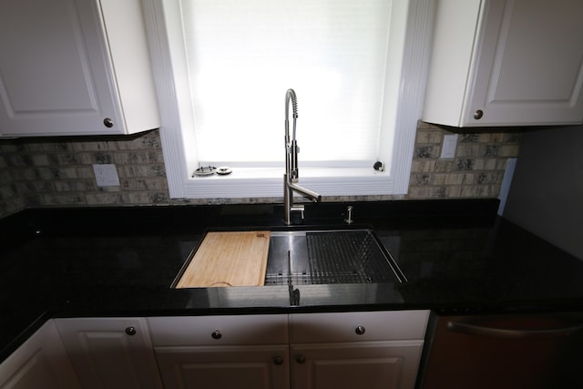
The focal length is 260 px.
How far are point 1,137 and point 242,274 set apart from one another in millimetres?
1056

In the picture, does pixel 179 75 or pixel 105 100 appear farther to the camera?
pixel 179 75

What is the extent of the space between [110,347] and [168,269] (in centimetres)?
31

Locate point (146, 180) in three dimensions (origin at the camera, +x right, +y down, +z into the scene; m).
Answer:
(-0.76, -0.07, 1.36)

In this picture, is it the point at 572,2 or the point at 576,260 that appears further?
the point at 576,260

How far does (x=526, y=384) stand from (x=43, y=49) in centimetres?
212

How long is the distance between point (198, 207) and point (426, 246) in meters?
1.16

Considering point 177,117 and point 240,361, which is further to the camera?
point 177,117

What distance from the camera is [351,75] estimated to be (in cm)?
134

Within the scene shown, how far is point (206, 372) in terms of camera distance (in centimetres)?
95

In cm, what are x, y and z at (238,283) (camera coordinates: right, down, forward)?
(-21, 35, 102)

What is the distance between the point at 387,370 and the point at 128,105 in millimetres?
1408

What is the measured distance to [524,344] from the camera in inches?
36.2

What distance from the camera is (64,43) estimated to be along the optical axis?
87cm

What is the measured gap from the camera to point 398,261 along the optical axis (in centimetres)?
108

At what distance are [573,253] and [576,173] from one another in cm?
33

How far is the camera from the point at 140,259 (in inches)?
43.6

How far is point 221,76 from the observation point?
4.38 feet

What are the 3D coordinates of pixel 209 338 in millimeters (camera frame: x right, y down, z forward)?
(-283, 499, 899)

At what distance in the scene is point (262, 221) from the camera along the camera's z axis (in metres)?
1.42

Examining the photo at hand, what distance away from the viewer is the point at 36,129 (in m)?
0.97
